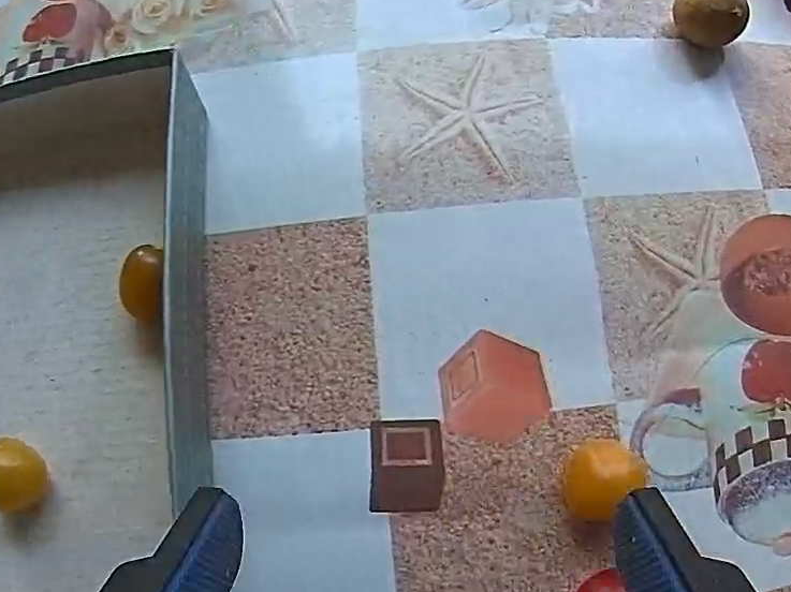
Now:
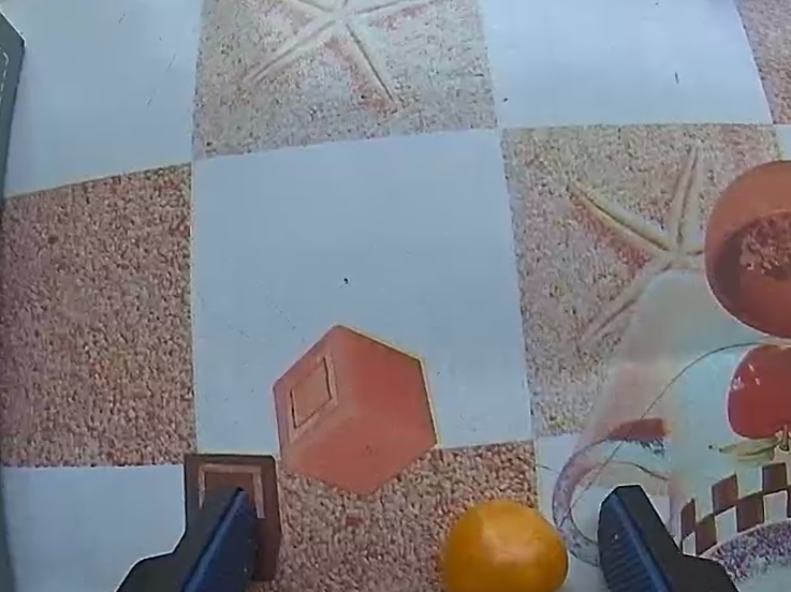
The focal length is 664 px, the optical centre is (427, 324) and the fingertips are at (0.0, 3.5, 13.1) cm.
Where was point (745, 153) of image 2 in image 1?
[744, 210]
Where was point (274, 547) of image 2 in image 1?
[439, 485]
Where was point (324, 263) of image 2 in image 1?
[469, 287]
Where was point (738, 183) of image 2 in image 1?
[741, 231]
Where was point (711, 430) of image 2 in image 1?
[731, 396]
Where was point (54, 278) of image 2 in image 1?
[255, 296]
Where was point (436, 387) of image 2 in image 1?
[550, 370]
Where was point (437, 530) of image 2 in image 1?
[554, 467]
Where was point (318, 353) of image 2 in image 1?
[468, 348]
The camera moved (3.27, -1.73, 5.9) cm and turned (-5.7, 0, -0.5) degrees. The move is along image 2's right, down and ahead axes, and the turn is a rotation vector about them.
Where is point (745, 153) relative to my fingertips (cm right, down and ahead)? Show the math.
Match in image 1: (744, 210)
Lens distortion: too large to triangulate
Depth ≈ 13.3 cm
Right of the camera ≈ 7.1 cm
Down from the camera ≈ -3.8 cm
From the fingertips = (right, down, depth) − fingertips = (7.1, -3.8, 13.3) − (0.0, 3.5, 13.1) = (7.1, -7.3, 0.2) cm
Would closing now pinch that exact spot? no
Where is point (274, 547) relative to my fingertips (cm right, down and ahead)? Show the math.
Match in image 1: (439, 485)
Lens distortion: large, but it mostly cancels out here
With the camera's turn undone = (439, 485) rotated by (5.7, 0, 0.5) degrees = (438, 417)
Parallax in x = 438 − 274 = 164 px
Pixels from centre = 438 − 427 = 11 px
Depth = (focal length × move right − pixels from centre × move ahead) / parallax = (664 × 3.27 − 11 × 5.9) / 164 = (2171.28 − 64.9) / 164 = 2106.38 / 164 = 12.8 cm
Right of the camera ≈ -3.2 cm
Down from the camera ≈ 4.6 cm
From the fingertips = (right, down, depth) − fingertips = (-3.2, 4.6, 12.8) − (0.0, 3.5, 13.1) = (-3.2, 1.1, -0.3) cm
Would closing now pinch that exact spot? maybe
